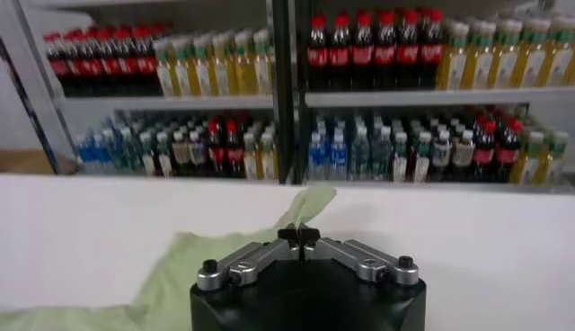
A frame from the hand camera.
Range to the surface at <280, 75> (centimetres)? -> 91.1 centimetres.
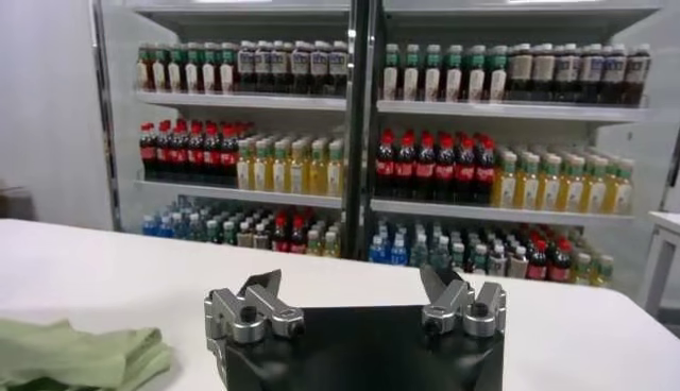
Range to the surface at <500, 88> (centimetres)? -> 119.4 centimetres.
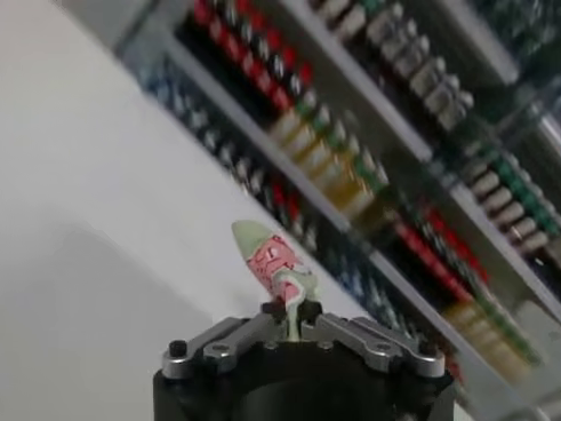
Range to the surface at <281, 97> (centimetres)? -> 122.2 centimetres.
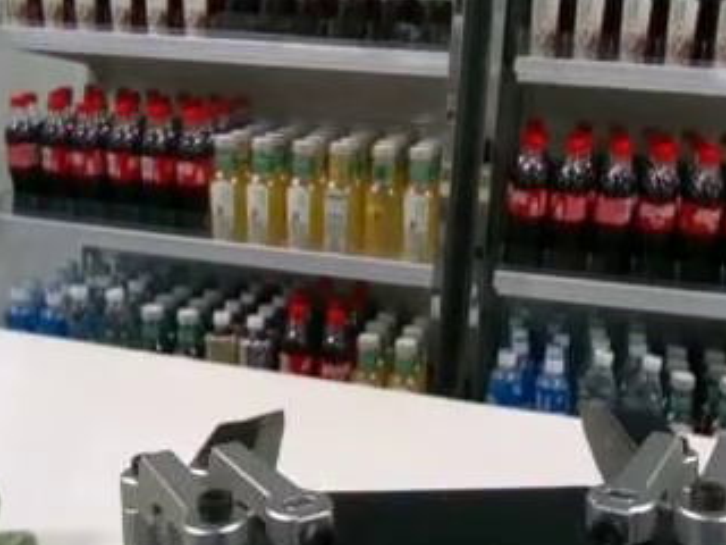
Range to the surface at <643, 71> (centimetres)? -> 115.1 centimetres.
